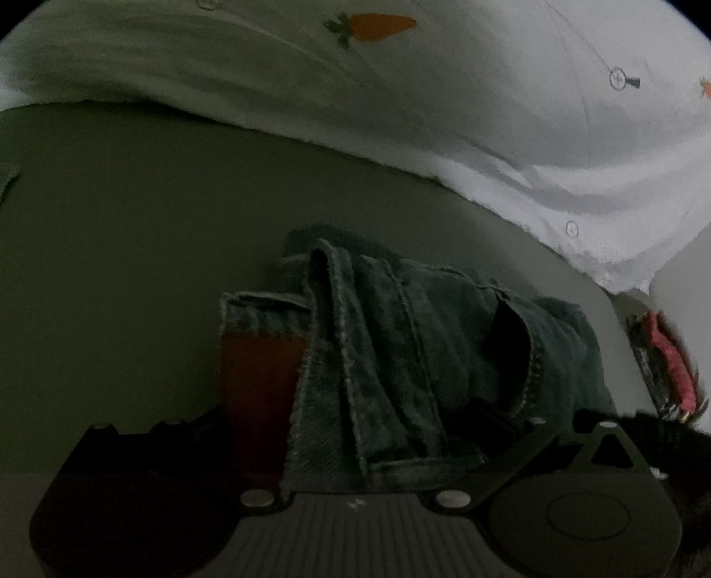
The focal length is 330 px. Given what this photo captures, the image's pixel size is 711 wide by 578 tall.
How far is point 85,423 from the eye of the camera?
107 millimetres

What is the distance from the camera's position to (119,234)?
16.3 cm

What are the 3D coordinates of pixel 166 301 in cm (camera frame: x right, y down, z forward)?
(-10.0, -0.7, 15.8)

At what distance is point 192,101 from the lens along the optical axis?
22.7 centimetres

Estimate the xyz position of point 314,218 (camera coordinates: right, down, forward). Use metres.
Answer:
(-0.030, -0.075, 0.248)

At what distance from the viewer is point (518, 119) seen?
26.9 centimetres

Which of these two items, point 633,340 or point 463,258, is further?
point 633,340

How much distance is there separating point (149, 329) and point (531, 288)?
0.391 metres

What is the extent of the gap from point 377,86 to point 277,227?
162 mm

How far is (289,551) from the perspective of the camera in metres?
0.045

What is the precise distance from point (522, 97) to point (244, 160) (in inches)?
10.84

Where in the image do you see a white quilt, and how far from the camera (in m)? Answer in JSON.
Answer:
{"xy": [466, 115], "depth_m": 0.271}

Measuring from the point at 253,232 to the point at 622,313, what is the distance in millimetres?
758

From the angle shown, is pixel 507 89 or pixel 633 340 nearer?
pixel 507 89

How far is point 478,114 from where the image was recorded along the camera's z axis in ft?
0.881

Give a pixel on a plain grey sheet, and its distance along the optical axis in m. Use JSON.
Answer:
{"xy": [133, 231], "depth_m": 0.168}

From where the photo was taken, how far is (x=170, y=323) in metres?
0.153

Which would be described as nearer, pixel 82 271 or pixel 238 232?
pixel 82 271

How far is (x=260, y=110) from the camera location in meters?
0.254
